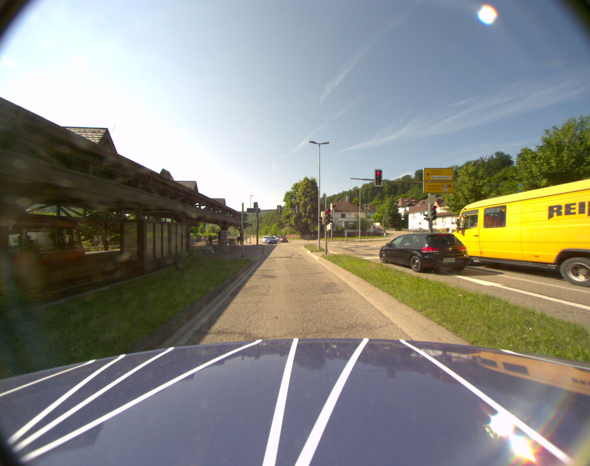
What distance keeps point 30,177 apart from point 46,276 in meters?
10.3

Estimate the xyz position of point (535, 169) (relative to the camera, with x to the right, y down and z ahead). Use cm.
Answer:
(1538, -422, 1332)

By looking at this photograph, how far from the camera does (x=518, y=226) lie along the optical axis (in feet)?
21.9

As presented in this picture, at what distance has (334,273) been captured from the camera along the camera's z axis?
842cm

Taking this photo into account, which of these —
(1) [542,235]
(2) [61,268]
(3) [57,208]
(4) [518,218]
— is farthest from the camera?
(2) [61,268]

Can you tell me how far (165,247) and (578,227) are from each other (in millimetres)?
14104

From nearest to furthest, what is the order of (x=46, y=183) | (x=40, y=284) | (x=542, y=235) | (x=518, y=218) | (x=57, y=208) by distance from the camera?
(x=46, y=183), (x=542, y=235), (x=518, y=218), (x=57, y=208), (x=40, y=284)

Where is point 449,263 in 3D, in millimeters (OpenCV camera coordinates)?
(4989, 909, 6758)

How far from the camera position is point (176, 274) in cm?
867

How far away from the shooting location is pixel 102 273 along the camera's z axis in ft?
44.6

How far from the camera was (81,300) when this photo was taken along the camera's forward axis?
6.53 metres

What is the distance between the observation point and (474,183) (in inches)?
916

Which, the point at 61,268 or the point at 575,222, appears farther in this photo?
the point at 61,268

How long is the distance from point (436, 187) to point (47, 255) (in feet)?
87.0

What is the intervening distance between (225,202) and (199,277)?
23.8 meters

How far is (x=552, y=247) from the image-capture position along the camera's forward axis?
582 cm

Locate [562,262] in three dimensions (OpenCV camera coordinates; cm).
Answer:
(778, 80, 604)

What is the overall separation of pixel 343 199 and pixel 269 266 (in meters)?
58.6

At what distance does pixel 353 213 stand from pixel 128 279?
195 ft

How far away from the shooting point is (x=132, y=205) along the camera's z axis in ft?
22.4

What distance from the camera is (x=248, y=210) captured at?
3107 cm

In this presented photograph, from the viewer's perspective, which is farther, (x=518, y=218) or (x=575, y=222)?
(x=518, y=218)

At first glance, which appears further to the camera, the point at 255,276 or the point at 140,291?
the point at 255,276
